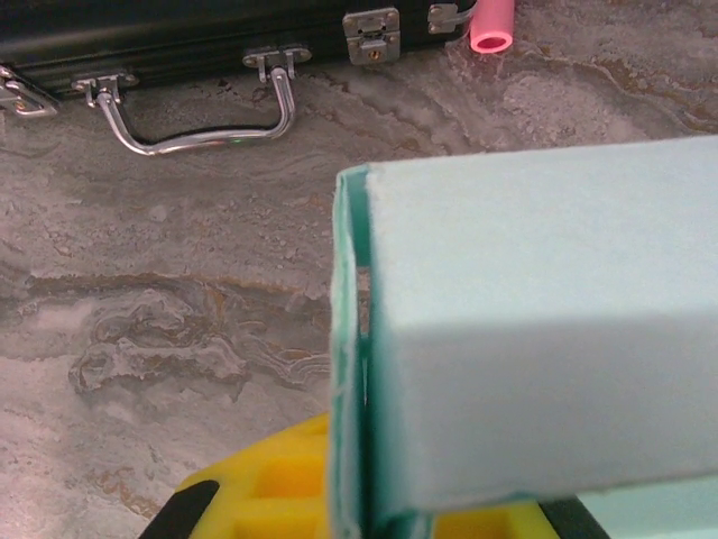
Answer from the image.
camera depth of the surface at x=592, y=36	24 cm.
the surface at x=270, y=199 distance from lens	25 cm.
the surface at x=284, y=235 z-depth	25 cm.
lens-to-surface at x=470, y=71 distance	25 cm.
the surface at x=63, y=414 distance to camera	25 cm.
